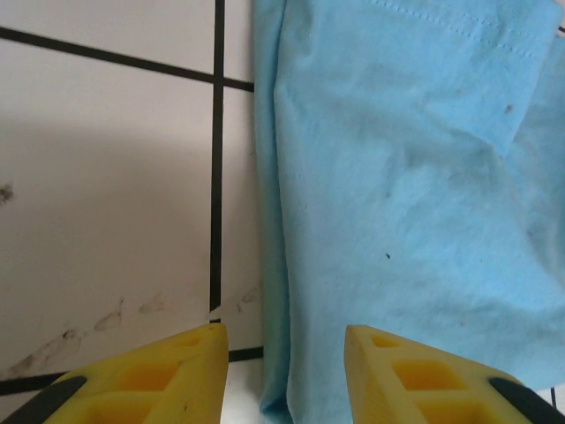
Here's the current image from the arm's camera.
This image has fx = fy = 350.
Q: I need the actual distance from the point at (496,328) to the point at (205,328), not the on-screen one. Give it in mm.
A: 146 millimetres
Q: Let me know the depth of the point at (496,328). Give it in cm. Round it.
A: 16 centimetres
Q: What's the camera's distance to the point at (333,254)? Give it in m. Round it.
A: 0.14 metres
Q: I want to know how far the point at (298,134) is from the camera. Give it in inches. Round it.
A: 5 inches
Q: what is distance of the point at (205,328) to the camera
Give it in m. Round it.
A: 0.09 metres
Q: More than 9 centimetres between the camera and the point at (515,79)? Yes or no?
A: Yes
